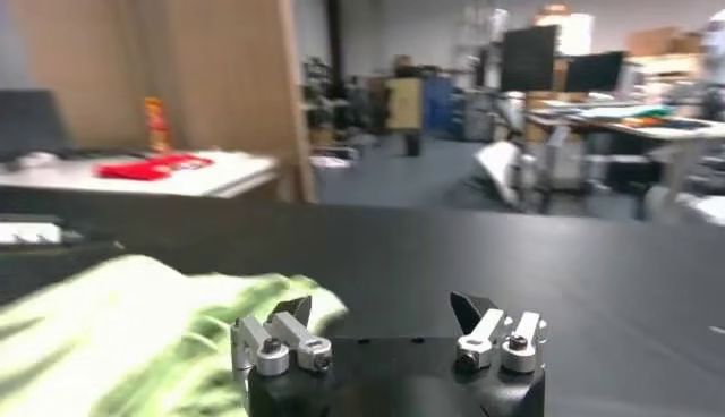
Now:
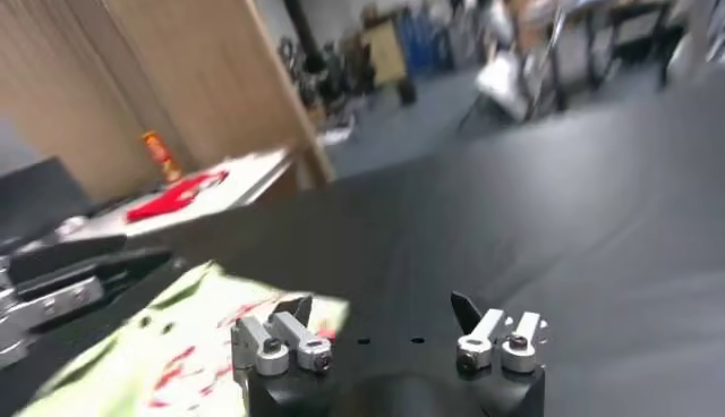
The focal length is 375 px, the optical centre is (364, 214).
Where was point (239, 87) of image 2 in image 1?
[252, 84]
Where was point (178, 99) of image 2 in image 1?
[190, 76]
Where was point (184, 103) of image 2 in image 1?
[194, 82]
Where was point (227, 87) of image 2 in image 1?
[240, 80]
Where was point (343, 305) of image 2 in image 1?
hidden
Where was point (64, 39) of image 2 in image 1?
out of view
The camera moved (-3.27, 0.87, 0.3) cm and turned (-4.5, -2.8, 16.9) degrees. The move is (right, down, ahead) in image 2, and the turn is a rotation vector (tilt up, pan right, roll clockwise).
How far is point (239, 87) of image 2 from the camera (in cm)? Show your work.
Match in image 1: (252, 84)
Lens distortion: small
Corrected for the turn = (252, 84) rotated by (4.5, 2.8, -16.9) degrees = (231, 89)
Shift in x = 231 - 239 = -8 px, too small to triangulate
Estimated depth ≈ 149.3 cm
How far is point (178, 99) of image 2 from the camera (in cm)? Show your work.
Match in image 1: (190, 76)
Lens distortion: small
Corrected for the turn = (190, 76) rotated by (4.5, 2.8, -16.9) degrees = (171, 101)
Shift in x = 171 - 178 = -7 px, too small to triangulate
Estimated depth ≈ 150.7 cm
